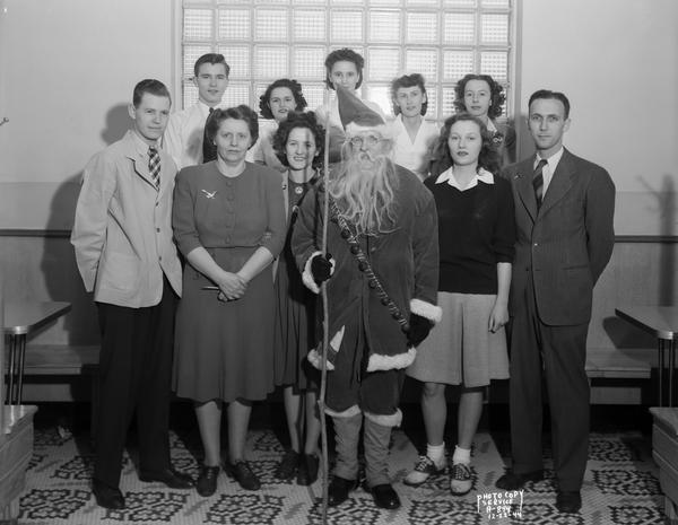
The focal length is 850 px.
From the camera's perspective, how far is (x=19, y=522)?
345 centimetres

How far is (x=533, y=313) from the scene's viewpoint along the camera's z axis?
3736 mm

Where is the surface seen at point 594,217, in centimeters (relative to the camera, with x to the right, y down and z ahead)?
(110, -19, 364)

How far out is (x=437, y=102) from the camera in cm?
559

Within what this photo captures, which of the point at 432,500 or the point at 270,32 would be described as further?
the point at 270,32

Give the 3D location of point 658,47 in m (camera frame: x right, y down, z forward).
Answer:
(1.98, -1.33, 5.27)

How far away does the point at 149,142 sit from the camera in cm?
362

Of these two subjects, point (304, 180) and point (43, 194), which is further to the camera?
point (43, 194)

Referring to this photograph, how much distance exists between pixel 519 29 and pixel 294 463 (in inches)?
123

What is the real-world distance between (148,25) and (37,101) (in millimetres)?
829

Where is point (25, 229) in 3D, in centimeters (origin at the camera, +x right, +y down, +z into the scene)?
(-189, -20, 512)

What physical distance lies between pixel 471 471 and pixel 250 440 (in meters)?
1.22

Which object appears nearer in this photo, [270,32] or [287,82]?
[287,82]

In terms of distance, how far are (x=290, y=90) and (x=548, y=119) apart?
4.92ft

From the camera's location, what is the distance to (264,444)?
4.55 metres

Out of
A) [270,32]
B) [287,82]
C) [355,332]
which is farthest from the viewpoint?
[270,32]

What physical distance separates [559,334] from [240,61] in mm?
2983

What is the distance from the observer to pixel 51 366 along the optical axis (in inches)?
179

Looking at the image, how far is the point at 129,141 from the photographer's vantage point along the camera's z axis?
3.58 metres

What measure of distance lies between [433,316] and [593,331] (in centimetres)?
214

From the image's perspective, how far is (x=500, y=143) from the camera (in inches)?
188

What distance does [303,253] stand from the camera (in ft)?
11.7

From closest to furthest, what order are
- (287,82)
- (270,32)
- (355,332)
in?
(355,332), (287,82), (270,32)
